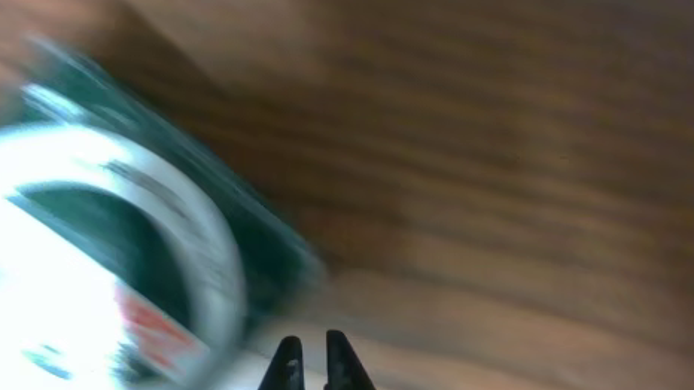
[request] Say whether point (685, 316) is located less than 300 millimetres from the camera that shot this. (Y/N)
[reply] Y.
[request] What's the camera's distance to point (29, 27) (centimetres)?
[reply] Approximately 9.7 centimetres.
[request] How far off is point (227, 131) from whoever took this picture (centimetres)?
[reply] Approximately 10.8 centimetres.
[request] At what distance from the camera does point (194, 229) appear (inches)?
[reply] Approximately 3.7 inches.
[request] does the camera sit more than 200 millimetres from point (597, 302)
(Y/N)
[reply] N.
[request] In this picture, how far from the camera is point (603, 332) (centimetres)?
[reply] Approximately 13.2 centimetres.
